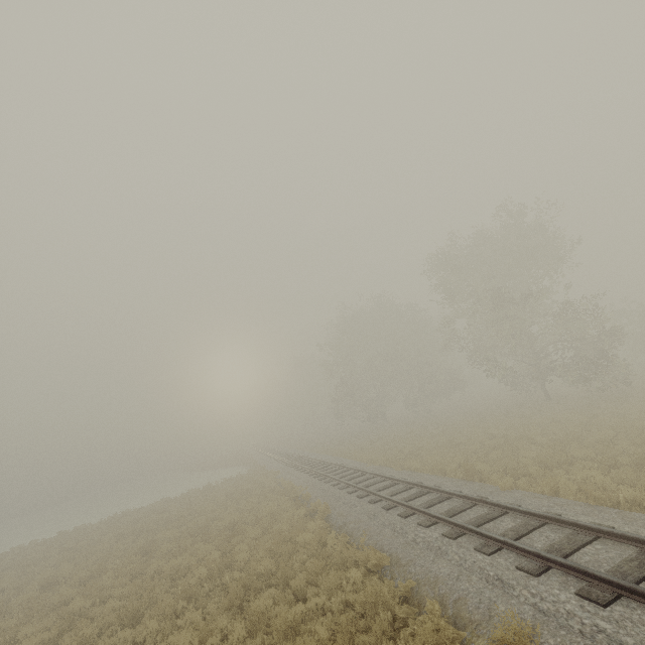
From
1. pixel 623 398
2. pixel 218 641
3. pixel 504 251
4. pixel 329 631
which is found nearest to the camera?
pixel 329 631

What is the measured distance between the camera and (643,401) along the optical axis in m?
19.5

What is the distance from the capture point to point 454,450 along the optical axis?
1889 cm

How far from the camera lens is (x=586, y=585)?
567 centimetres

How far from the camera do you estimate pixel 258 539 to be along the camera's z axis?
1359 centimetres

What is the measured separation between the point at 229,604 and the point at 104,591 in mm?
6634

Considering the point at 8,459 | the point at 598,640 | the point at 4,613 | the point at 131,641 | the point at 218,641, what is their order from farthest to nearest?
the point at 8,459 > the point at 4,613 > the point at 131,641 > the point at 218,641 > the point at 598,640

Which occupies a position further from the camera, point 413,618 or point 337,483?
point 337,483

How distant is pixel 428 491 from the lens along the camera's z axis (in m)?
12.5

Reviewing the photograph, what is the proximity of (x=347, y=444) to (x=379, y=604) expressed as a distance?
92.4 feet

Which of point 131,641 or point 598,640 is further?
point 131,641

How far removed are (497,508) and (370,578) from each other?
14.0ft

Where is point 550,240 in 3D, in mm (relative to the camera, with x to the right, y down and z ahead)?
(18259, -6570, 25797)

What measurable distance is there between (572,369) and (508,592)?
976 inches

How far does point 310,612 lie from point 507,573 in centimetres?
465

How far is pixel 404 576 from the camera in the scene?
7.98 meters

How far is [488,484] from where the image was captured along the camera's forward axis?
40.7ft

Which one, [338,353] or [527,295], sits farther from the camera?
[338,353]

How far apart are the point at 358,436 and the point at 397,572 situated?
101 feet

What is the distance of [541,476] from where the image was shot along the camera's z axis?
39.0ft

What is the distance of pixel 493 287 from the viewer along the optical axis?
81.5 feet

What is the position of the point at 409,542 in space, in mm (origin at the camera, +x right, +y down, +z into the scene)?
(2517, 6359, 9312)
